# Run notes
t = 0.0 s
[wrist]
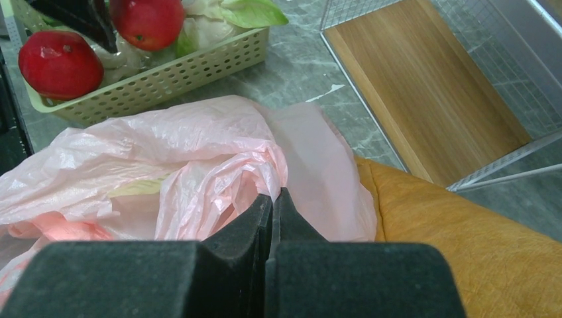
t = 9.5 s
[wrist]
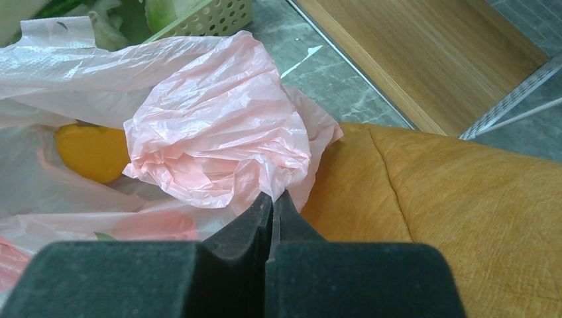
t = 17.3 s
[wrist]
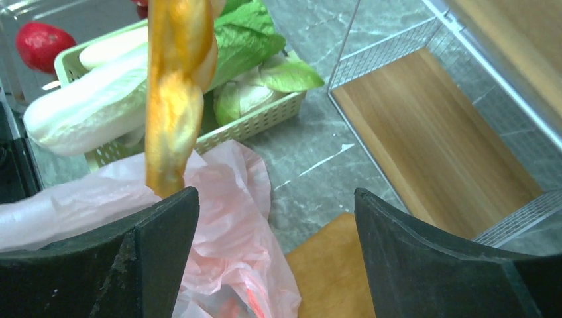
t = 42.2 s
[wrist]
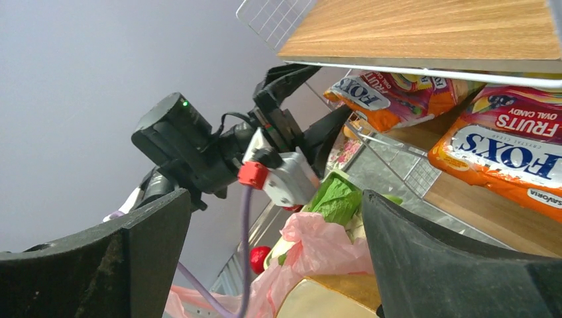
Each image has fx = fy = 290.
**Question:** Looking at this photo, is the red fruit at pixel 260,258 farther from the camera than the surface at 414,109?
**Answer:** Yes

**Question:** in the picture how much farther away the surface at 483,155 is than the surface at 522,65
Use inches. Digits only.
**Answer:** 5.1

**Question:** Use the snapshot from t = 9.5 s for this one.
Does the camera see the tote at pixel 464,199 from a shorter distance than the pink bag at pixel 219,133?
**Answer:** Yes

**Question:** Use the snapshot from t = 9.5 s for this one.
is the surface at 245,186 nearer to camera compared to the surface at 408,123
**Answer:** Yes

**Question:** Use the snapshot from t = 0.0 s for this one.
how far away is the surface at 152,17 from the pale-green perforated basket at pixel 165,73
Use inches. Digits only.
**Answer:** 2.4

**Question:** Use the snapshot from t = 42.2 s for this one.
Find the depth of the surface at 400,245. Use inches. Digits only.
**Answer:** 3.8

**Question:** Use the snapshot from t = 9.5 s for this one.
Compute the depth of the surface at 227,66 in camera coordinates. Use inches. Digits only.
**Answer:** 6.3

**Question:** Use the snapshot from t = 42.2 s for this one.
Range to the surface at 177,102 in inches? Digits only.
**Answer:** 11.3

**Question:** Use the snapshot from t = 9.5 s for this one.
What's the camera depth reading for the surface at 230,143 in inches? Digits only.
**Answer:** 6.0

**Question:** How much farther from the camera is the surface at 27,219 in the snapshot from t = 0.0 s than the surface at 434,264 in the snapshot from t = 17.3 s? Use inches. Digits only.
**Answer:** 5.8

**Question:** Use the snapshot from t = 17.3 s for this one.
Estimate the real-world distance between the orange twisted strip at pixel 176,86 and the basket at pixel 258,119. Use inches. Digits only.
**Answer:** 10.9

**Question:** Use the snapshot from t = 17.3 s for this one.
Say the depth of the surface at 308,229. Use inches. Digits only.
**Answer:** 15.9

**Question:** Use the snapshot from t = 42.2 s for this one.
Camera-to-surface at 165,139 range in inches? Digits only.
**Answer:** 11.7

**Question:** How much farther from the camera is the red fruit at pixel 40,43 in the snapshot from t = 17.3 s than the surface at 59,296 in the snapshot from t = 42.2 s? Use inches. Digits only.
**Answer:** 13.8

